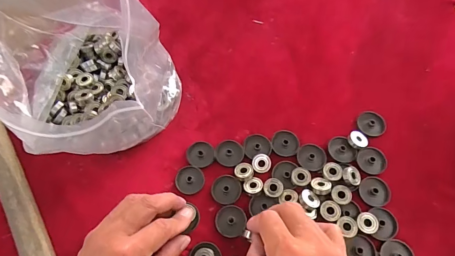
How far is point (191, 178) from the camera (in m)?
0.360
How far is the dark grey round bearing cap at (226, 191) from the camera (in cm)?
36.0
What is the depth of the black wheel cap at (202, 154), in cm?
38.1
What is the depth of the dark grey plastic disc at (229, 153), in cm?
37.8
